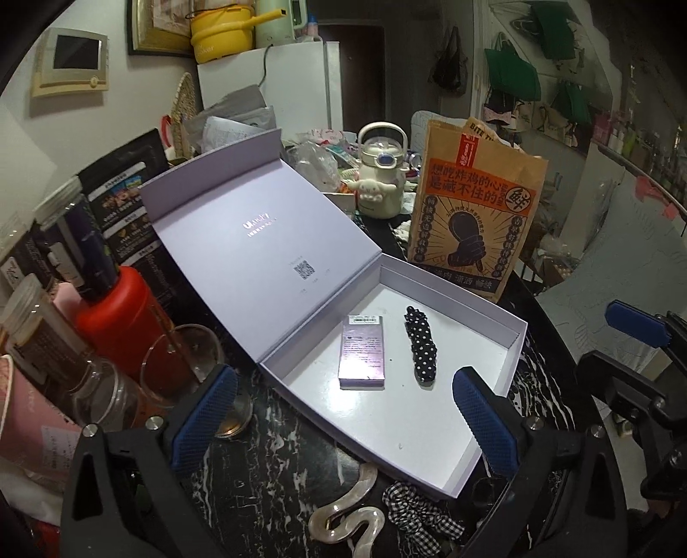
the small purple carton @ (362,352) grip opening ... 5.0 cm.
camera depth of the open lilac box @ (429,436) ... 23.4 cm.
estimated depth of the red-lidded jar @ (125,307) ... 18.9 cm.
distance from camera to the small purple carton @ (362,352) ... 29.6 cm.
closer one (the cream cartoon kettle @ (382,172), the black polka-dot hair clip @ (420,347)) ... The black polka-dot hair clip.
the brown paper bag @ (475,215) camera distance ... 28.2 cm.
